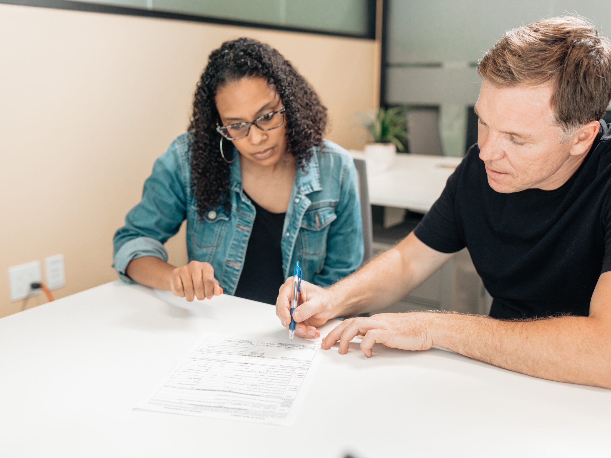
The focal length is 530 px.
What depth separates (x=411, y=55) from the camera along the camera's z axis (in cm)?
375

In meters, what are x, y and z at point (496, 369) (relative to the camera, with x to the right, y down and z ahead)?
(0.34, 0.25, 0.94)

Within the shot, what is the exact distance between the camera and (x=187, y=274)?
1209mm

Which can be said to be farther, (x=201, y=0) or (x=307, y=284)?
(x=201, y=0)

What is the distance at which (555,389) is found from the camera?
2.87 ft

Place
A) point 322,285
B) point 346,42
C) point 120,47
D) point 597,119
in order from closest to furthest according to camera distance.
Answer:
point 597,119 < point 322,285 < point 120,47 < point 346,42

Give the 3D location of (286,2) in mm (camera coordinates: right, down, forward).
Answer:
(-106, -1237, 2896)

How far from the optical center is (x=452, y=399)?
855 millimetres

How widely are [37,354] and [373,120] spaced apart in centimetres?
242

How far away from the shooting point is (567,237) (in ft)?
3.70

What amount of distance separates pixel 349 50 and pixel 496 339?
2928 mm

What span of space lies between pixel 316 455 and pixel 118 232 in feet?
3.19

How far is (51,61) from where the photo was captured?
179 cm

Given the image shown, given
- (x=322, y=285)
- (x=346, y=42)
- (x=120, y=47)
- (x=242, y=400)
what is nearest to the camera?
(x=242, y=400)

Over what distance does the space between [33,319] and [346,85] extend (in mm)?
2795

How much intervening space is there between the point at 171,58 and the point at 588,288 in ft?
5.94

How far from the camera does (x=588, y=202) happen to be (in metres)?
1.09

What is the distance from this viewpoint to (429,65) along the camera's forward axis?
3673 millimetres

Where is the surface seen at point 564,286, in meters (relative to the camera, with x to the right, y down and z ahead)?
(0.57, 0.13, 1.16)

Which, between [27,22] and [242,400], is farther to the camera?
[27,22]

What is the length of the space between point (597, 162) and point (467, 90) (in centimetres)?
262

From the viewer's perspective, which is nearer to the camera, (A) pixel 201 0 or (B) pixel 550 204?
(B) pixel 550 204

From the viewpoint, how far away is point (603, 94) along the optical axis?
1.04 m
